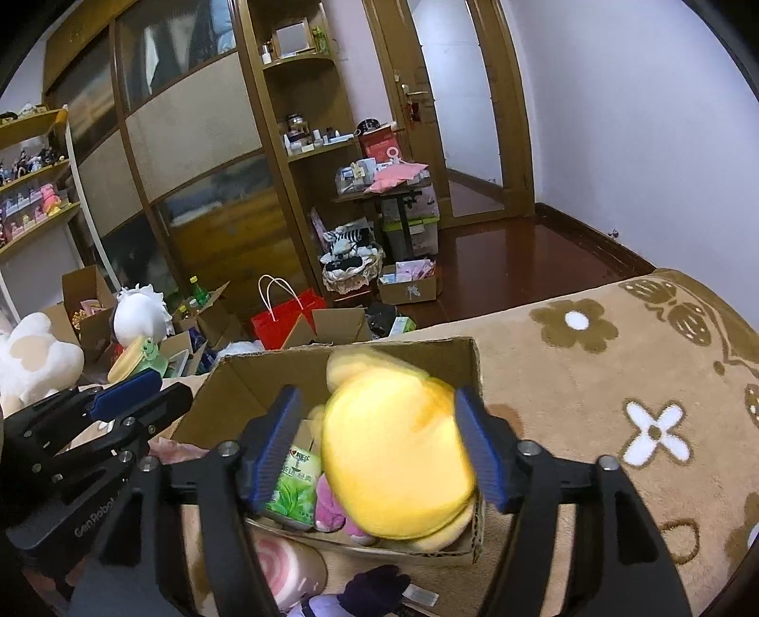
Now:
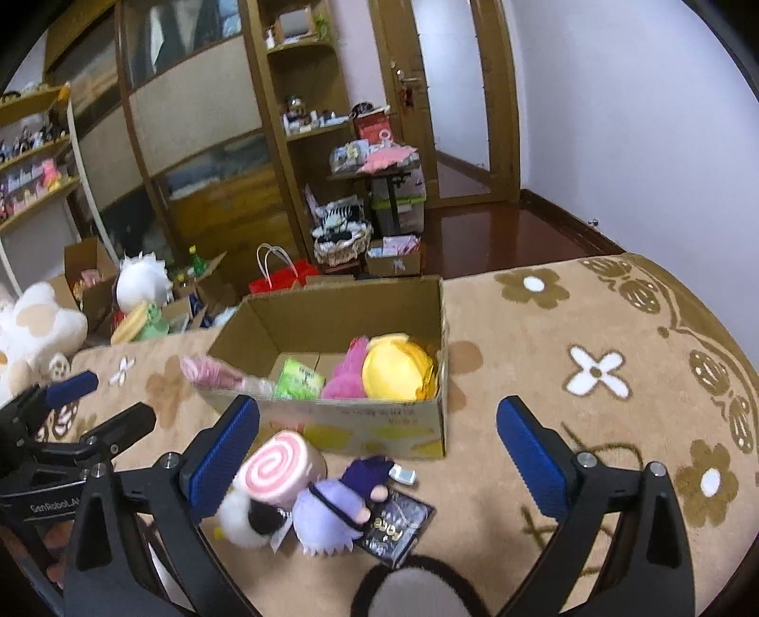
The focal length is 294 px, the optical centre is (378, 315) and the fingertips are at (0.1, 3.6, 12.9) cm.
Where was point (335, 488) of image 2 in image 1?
[334, 611]
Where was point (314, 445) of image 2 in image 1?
[310, 548]
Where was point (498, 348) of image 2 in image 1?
[544, 413]
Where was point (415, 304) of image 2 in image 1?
[442, 369]
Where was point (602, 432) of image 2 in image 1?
[663, 511]
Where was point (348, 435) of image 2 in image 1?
[351, 546]
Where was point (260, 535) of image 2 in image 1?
out of view
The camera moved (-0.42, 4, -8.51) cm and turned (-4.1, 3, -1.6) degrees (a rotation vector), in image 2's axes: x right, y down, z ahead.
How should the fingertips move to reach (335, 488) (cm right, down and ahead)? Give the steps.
In image 1: (334, 611)
Lens distortion: too large to triangulate
Depth by eye ≈ 20.8 cm
Right of the camera ≈ -3.5 cm
Down from the camera ≈ 14.2 cm
Offset = (right, down, depth) - fingertips = (-3.5, 14.2, 20.8) - (0.1, 3.6, 12.9) = (-3.6, 10.6, 7.9) cm
Between the fingers? no
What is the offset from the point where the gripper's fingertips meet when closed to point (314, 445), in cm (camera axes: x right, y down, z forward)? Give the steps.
In image 1: (310, 548)
Lens distortion: too large to triangulate
Depth by eye ≈ 27.3 cm
Right of the camera ≈ -6.5 cm
Down from the camera ≈ 13.3 cm
Offset = (right, down, depth) - fingertips = (-6.5, 13.3, 27.3) - (0.1, 3.6, 12.9) = (-6.6, 9.7, 14.4) cm
Between the fingers? no
